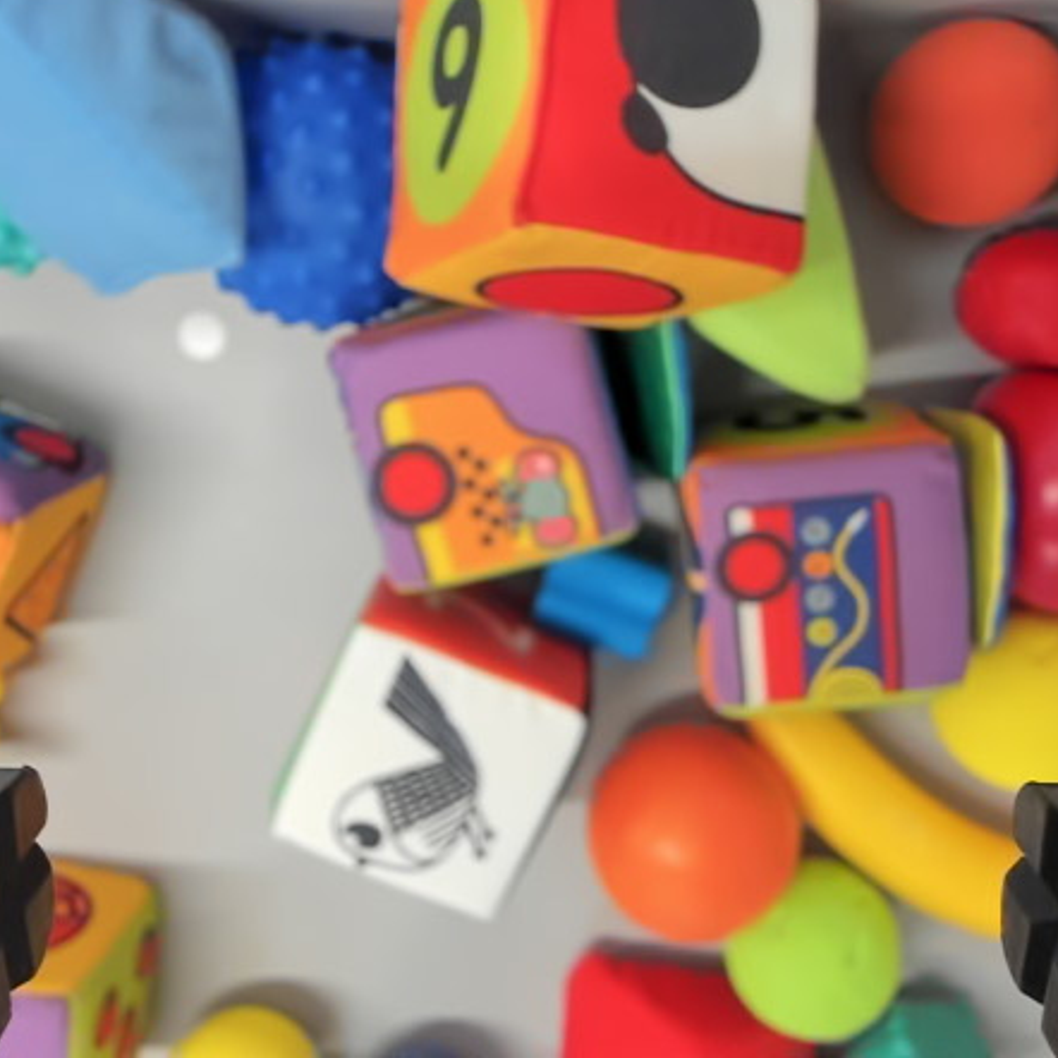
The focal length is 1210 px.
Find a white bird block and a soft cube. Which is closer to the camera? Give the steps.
White bird block: pixel (441, 774), depth: about 37.7 cm
Soft cube: pixel (590, 113), depth: about 25.5 cm
Comparison: 25.5 < 37.7
Closer to the camera: soft cube
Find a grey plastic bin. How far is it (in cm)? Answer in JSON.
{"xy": [242, 558], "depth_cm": 44.5}
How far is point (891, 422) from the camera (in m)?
0.371
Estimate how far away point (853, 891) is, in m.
0.424
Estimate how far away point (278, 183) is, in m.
0.334
